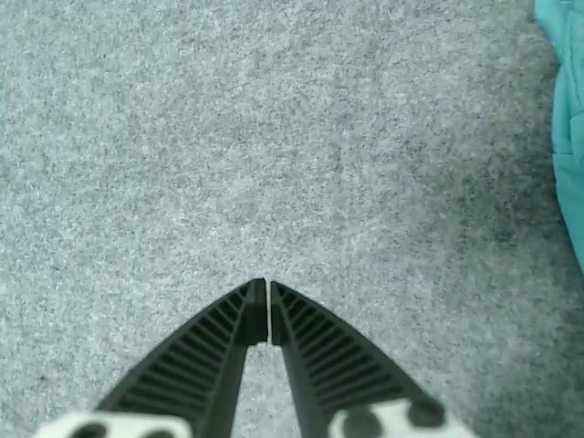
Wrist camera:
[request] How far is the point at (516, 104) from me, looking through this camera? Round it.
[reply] The point at (516, 104) sits about 21 centimeters away.
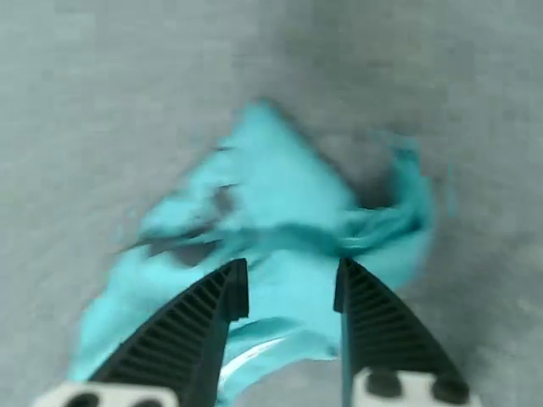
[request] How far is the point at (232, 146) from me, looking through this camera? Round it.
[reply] The point at (232, 146) sits about 23 centimeters away.
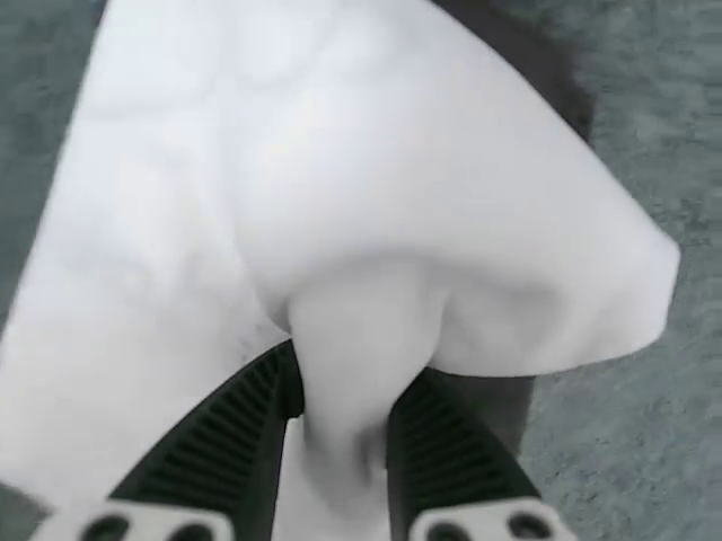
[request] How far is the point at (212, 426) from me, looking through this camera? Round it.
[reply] The point at (212, 426) sits about 10 centimeters away.
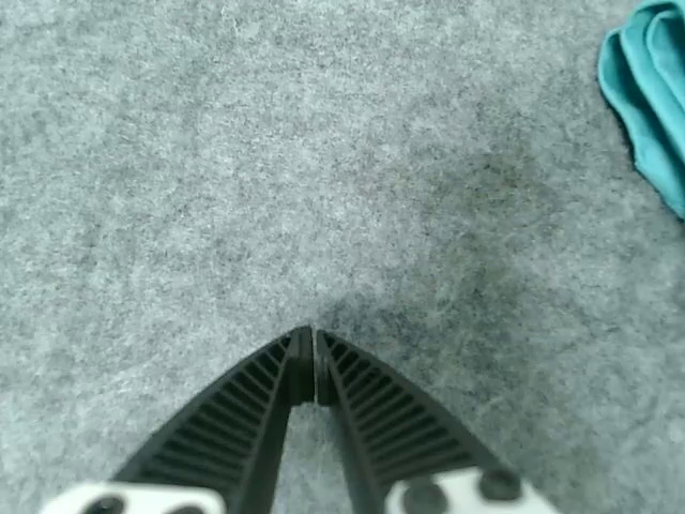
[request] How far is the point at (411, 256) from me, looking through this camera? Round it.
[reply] The point at (411, 256) sits about 17 centimeters away.
